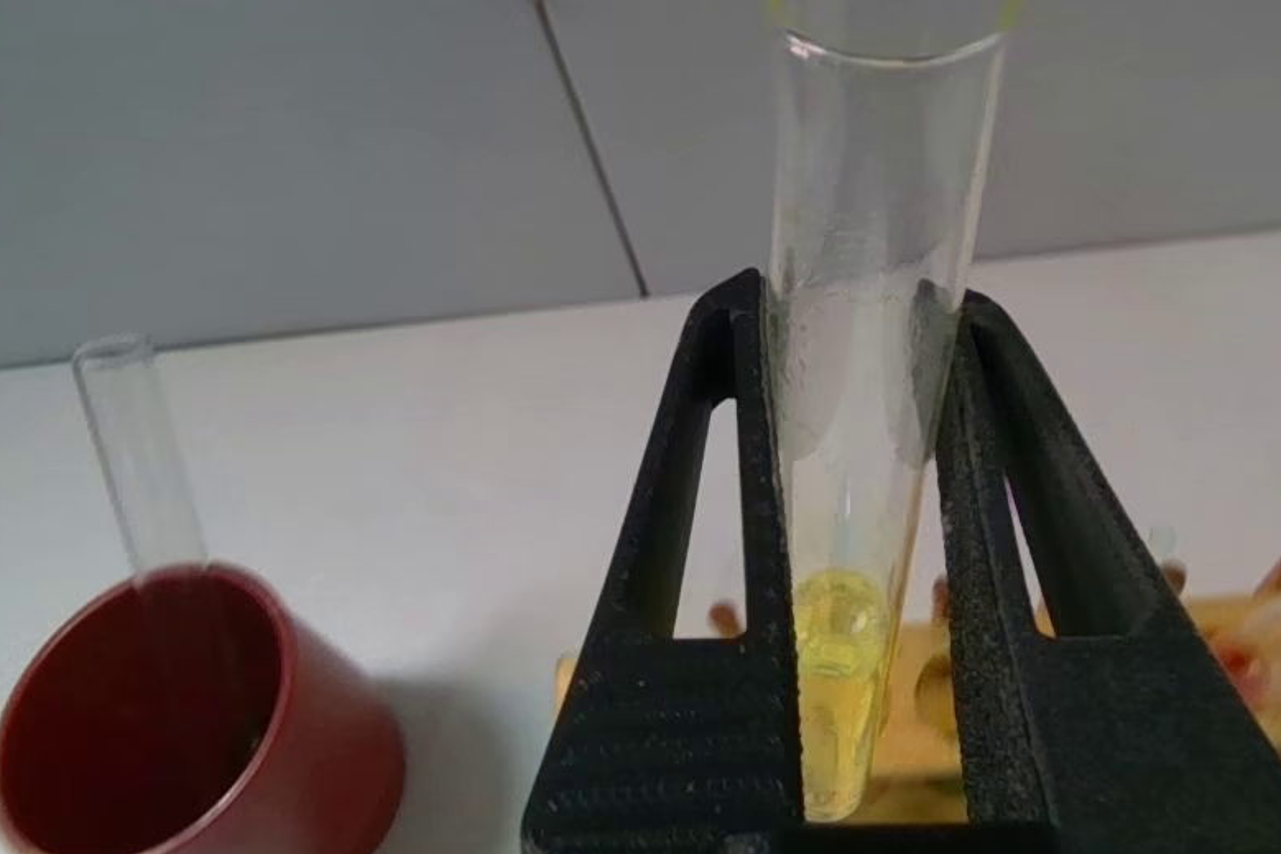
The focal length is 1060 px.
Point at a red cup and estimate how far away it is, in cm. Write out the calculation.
Location: (160, 802)
Opposite edges: (10, 699), (402, 765)
Apparent size = √((402 - 10)² + (765 - 699)²) = 398 px
Physical size ≈ 10.9 cm
Depth = focal length · physical size / apparent size = 1060 · 10.9 / 398 = 29.0 cm
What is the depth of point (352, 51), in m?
0.343
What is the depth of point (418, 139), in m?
0.375
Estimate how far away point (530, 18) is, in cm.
33.5
